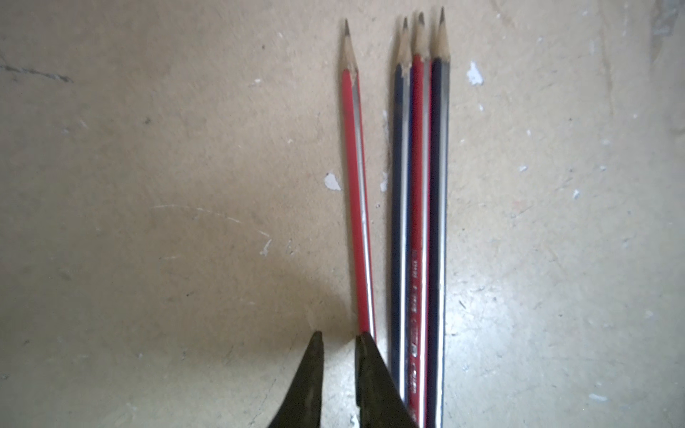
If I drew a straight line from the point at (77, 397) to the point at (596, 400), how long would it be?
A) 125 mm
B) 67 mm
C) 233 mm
C)
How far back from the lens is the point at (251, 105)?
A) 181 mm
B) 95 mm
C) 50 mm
B)
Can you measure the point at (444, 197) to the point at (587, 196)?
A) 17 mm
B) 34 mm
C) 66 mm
C)
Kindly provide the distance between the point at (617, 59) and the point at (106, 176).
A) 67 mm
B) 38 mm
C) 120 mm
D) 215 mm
D)
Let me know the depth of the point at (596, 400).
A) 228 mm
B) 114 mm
B)
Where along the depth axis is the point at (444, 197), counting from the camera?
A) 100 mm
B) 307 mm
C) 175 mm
A)
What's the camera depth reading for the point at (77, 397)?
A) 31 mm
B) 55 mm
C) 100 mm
C)
